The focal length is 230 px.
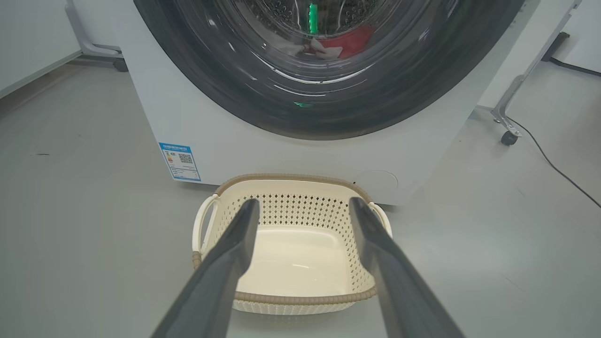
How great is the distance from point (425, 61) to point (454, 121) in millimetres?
140

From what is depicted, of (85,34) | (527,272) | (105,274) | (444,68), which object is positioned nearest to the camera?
(444,68)

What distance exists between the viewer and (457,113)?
13.63 inches

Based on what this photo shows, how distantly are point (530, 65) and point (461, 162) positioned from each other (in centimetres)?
41.5

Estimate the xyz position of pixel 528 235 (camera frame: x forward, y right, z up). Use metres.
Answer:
(0.576, 0.594, -0.148)

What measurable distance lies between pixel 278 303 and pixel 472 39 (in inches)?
14.98

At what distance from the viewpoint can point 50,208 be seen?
0.41 meters

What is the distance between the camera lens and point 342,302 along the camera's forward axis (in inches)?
11.64

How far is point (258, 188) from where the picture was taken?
1.333 ft

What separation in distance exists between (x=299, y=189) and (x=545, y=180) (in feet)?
2.91

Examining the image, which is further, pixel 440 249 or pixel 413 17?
pixel 440 249

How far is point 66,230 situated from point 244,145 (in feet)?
1.18

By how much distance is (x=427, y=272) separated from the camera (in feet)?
1.61

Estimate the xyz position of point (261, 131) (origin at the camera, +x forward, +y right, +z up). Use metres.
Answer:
(0.372, -0.064, 0.077)

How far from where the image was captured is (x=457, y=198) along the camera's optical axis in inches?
25.54

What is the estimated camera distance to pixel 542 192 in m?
0.70

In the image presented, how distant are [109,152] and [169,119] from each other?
0.30m

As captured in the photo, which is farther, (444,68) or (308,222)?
(308,222)

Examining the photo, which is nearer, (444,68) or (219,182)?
(444,68)

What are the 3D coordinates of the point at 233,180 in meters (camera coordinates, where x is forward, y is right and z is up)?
(0.380, -0.112, -0.003)

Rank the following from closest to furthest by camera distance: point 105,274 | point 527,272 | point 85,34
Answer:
point 105,274 → point 527,272 → point 85,34

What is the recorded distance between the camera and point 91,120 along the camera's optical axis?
0.59 meters

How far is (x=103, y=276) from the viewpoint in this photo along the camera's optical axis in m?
0.37
